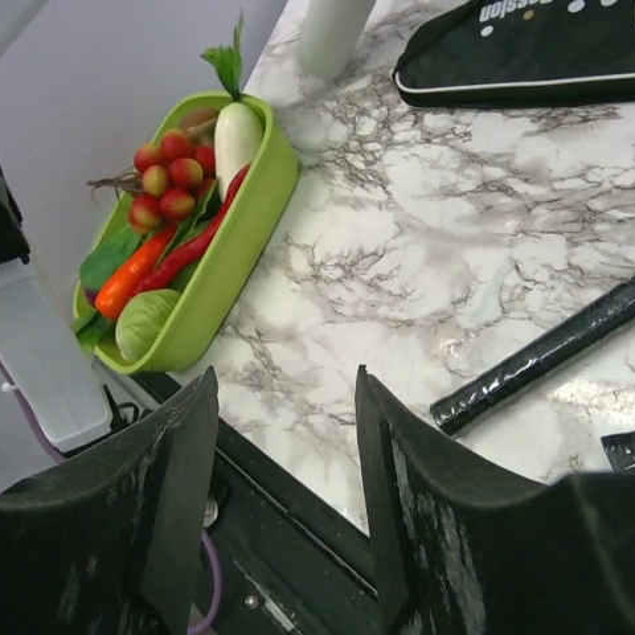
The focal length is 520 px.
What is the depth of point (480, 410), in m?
0.365
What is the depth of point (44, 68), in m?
0.645
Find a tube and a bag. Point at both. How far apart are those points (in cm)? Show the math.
Tube: at (615, 307), depth ≈ 32.9 cm
Bag: at (498, 53), depth ≈ 46.1 cm
Offset in the image plane ≈ 23.2 cm
Depth offset = 46.1 − 32.9 = 13.2 cm
Total distance = √(offset in the image plane² + depth offset²) = √(23.2² + 13.2²) = 26.7 cm
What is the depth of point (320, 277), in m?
0.541
